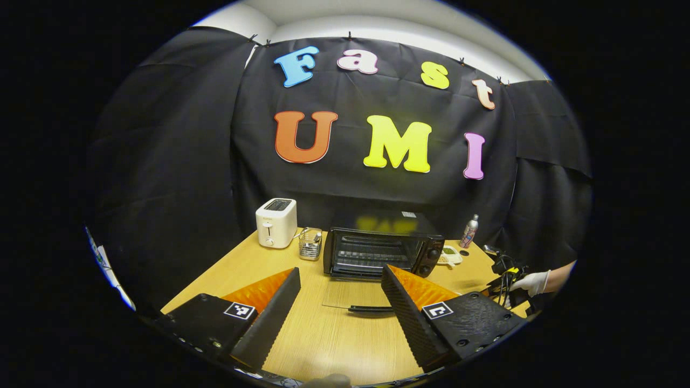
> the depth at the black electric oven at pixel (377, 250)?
Its depth is about 22.1 in.
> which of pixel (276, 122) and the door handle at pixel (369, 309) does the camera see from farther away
Pixel (276, 122) is deeper.
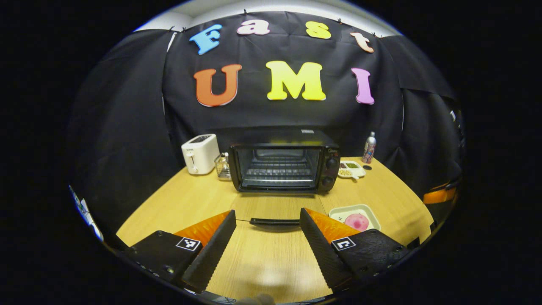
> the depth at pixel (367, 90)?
Its depth is about 23.6 in.
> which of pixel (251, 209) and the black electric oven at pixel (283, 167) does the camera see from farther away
The black electric oven at pixel (283, 167) is deeper.
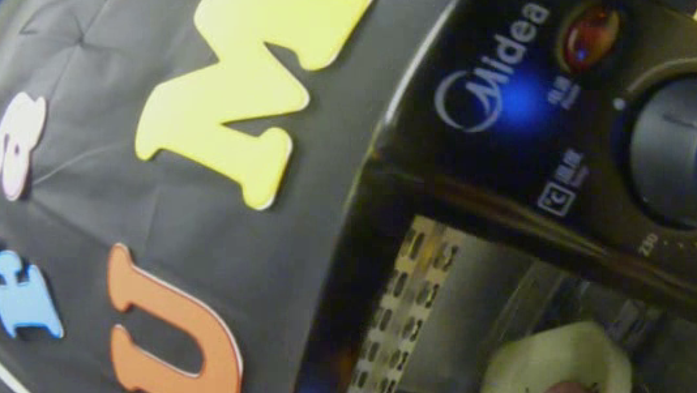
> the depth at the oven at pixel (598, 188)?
Its depth is about 2.9 in.
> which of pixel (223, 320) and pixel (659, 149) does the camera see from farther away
Pixel (223, 320) is deeper.
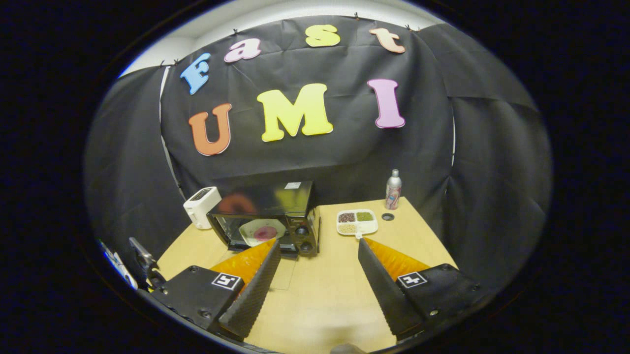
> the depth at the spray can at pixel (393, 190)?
Its depth is about 24.1 in.
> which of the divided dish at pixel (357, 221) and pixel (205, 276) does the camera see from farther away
The divided dish at pixel (357, 221) is deeper.
